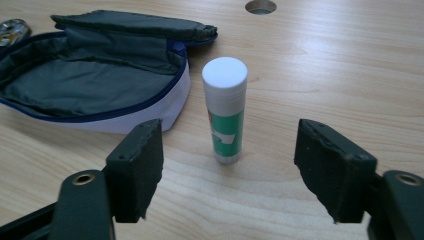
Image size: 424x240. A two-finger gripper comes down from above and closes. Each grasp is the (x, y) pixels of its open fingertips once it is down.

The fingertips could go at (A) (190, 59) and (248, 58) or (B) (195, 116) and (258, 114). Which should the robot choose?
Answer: B

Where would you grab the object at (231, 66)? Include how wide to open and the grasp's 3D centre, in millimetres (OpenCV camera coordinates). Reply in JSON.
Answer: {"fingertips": [[191, 107], [261, 104]], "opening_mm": 48, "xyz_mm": [10, -9, 150]}

